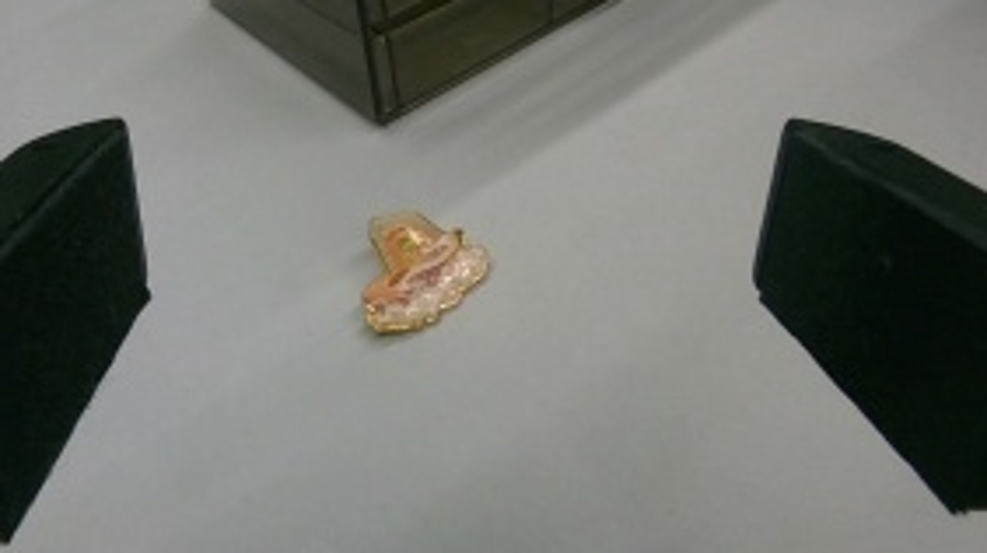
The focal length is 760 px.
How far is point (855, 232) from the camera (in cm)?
8.2
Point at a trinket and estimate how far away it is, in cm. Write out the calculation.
Location: (425, 274)
Endpoints: (420, 327), (431, 223)
Size in the image = √((431 − 420)² + (327 − 223)²) = 105 px
True size ≈ 2.9 cm
Distance from the camera = focal length × true size / size in the image = 760 × 2.9 / 105 = 21.0 cm
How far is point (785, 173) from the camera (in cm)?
9.3
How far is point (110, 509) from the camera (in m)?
0.171
